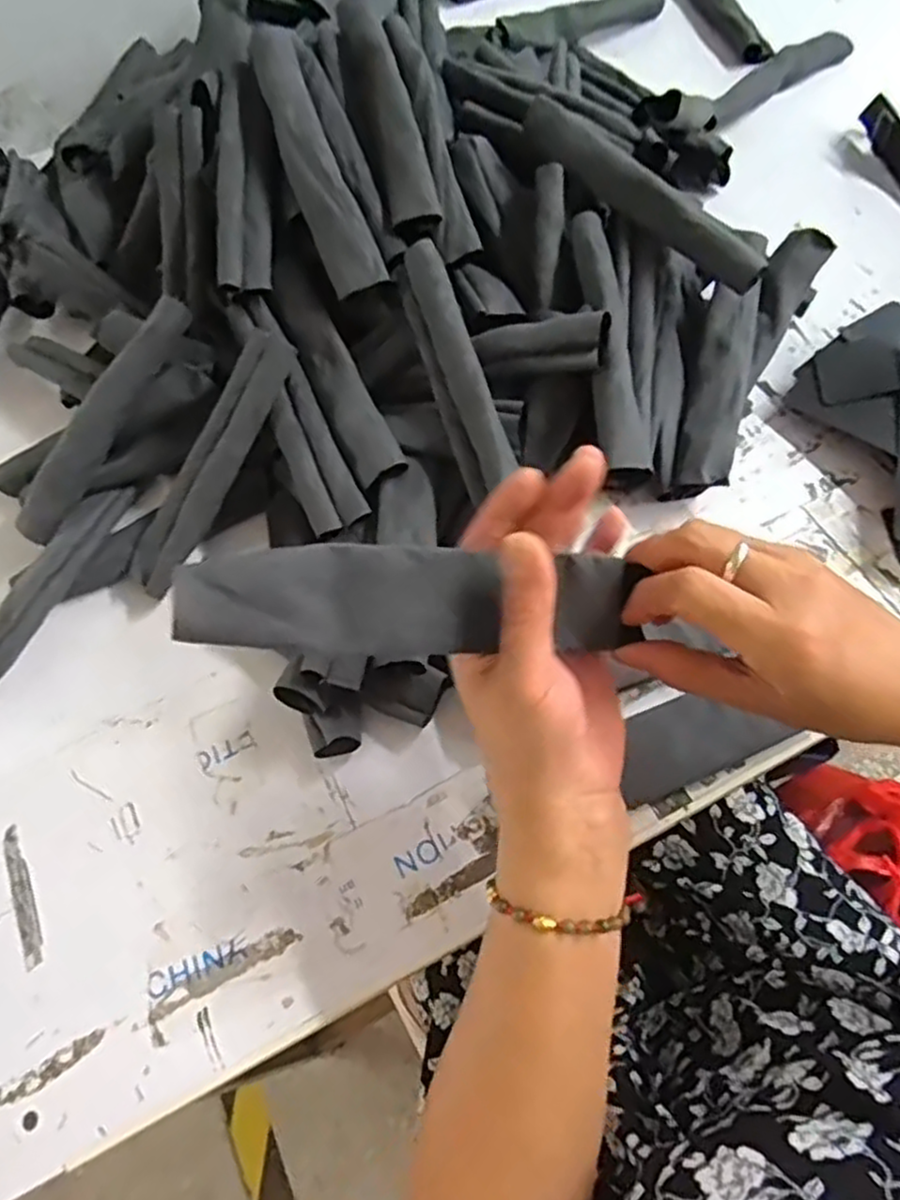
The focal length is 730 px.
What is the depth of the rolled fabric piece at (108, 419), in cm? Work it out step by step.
Endpoints: (176, 300), (26, 538)
Actual size ≈ 18.9 cm
Size in the image = sqrt((176 - 26)^2 + (538 - 300)^2) = 281 px
Depth = focal length * actual size / size in the image = 730 * 18.9 / 281 = 49.1 cm
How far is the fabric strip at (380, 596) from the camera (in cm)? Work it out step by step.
Endpoints: (171, 596), (622, 614)
Actual size ≈ 18.2 cm
Size in the image = sqrt((622 - 171)^2 + (614 - 596)^2) = 451 px
Depth = focal length * actual size / size in the image = 730 * 18.2 / 451 = 29.5 cm
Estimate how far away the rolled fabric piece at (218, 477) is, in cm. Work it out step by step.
Endpoints: (280, 338), (145, 591)
Actual size ≈ 18.8 cm
Size in the image = sqrt((280 - 145)^2 + (591 - 338)^2) = 287 px
Depth = focal length * actual size / size in the image = 730 * 18.8 / 287 = 47.8 cm
